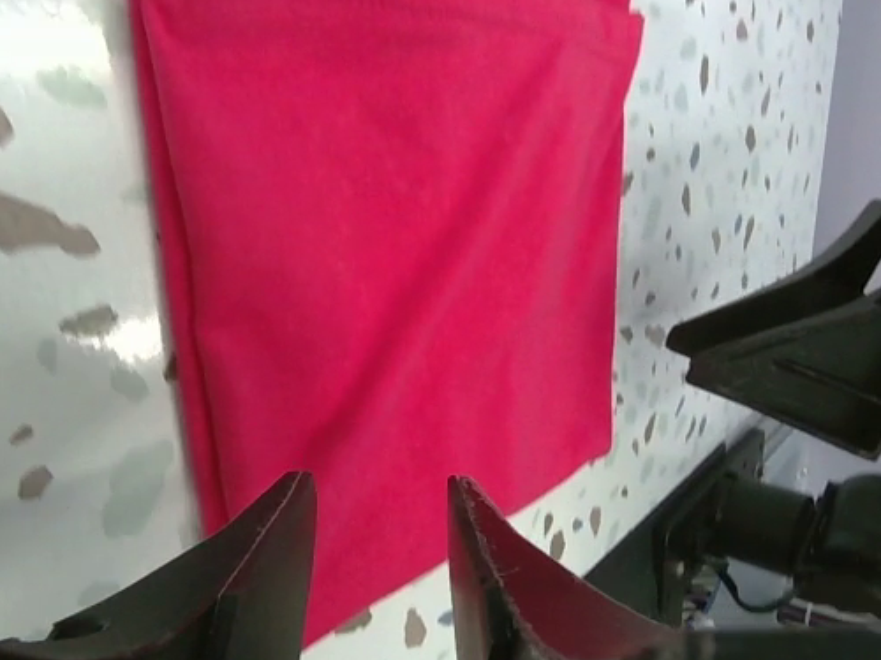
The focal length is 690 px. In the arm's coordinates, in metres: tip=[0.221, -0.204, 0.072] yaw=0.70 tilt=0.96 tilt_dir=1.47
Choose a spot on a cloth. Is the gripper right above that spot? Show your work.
Cloth: pixel (383, 124)
Where the gripper would land: (235, 428)
Gap right in the picture ≈ 0.055 m
Gap up in the picture ≈ 0.083 m
Picture right, in the arm's axes = (cos(yaw), sin(yaw)) = (cos(0.70), sin(0.70)) = (0.765, 0.644)
Picture up, in the arm's axes = (-sin(yaw), cos(yaw)) = (-0.644, 0.765)
Move = gap right * picture right + gap up * picture up = 0.055 * (0.765, 0.644) + 0.083 * (-0.644, 0.765) = (-0.011, 0.099) m
New position = tip + move = (0.221, -0.204) + (-0.011, 0.099) = (0.210, -0.105) m
Length of the move = sqrt((-0.011)^2 + 0.099^2) = 0.100 m
Lined up (within 0.02 m)? 0.100 >= 0.02, so no
